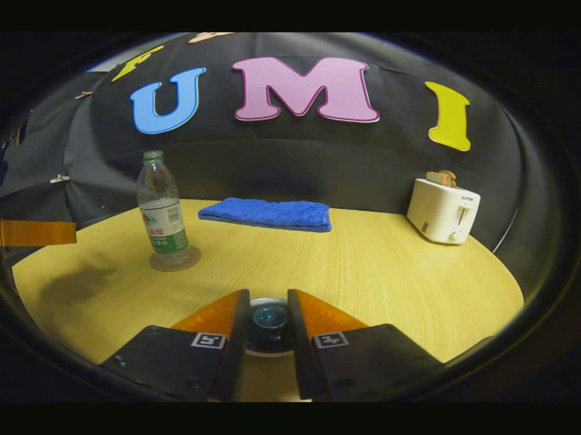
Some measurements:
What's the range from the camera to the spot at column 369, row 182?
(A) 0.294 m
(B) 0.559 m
B

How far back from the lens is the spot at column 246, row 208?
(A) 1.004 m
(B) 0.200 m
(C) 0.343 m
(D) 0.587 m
D

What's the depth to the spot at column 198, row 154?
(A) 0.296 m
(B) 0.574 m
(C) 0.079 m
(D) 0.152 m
B

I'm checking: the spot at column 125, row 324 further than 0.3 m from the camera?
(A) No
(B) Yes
A

